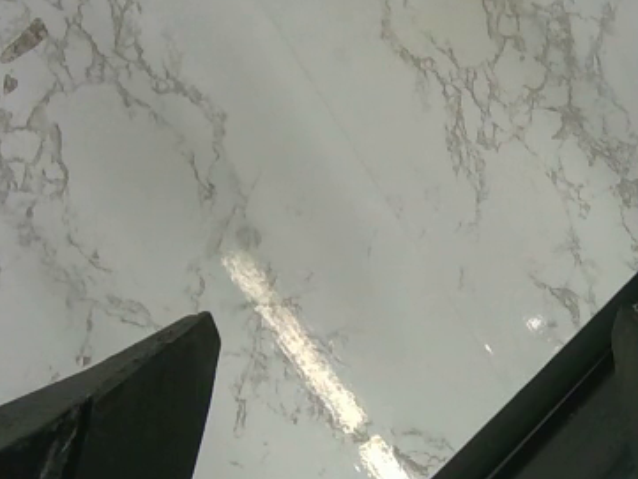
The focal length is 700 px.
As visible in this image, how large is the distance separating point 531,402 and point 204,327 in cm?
32.0

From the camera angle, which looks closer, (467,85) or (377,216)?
(377,216)

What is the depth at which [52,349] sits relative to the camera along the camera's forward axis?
1.067 feet

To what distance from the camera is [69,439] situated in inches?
3.68

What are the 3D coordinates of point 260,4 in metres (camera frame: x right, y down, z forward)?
(-0.030, -0.125, 0.377)

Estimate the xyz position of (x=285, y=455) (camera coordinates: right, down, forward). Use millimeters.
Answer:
(-16, 109, 355)

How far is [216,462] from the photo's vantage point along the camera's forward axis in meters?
0.344

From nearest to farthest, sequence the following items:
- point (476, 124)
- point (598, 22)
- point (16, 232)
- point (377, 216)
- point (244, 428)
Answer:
point (16, 232) → point (244, 428) → point (377, 216) → point (476, 124) → point (598, 22)

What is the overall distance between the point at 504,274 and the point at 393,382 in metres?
0.098

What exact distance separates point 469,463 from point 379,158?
0.606ft

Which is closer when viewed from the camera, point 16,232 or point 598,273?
point 16,232

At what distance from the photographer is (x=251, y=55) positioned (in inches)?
14.67

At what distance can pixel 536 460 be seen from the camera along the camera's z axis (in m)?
0.405

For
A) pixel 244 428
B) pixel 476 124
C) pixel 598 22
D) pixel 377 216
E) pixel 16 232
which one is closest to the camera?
pixel 16 232

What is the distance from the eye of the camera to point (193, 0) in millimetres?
365

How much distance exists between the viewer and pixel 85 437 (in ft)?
0.320

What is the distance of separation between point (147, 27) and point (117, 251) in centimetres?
11.2

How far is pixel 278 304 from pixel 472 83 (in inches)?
7.21

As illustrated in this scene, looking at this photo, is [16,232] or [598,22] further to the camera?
[598,22]

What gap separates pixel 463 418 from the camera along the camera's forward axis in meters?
0.393

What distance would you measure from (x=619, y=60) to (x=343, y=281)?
266 millimetres

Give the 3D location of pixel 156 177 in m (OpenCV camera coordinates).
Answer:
(-0.077, -0.030, 0.349)

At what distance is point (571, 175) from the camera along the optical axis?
441 mm
